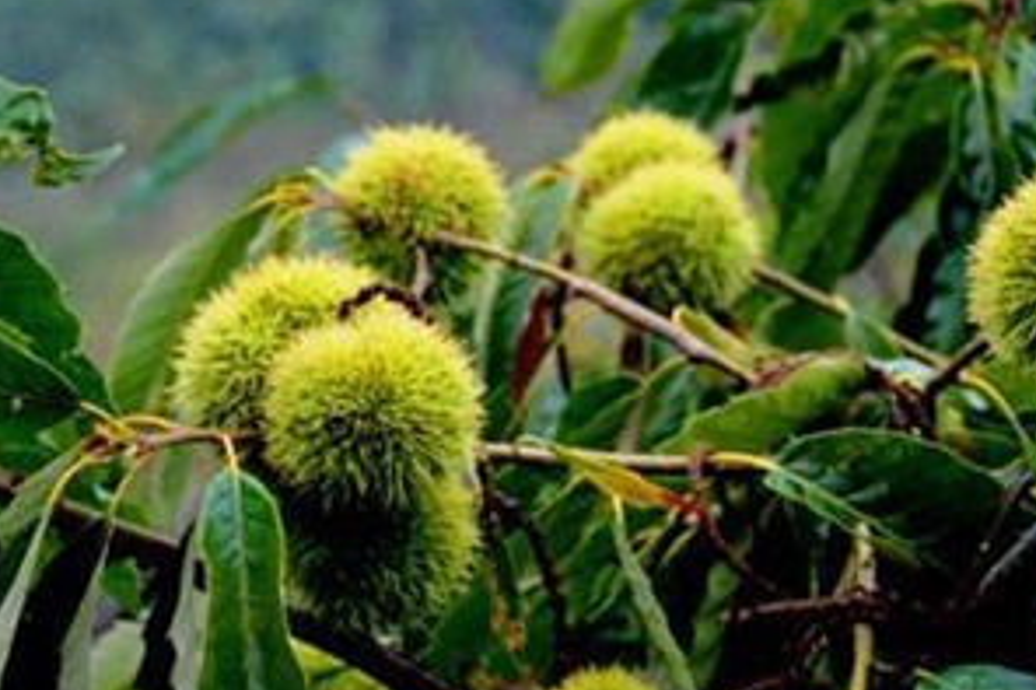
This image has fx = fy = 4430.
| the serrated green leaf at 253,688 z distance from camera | 1077 mm. |
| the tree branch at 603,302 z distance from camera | 1258 mm. |
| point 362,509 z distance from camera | 1154 mm. |
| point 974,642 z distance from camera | 1207 mm. |
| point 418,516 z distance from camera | 1157 mm. |
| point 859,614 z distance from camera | 1185 mm. |
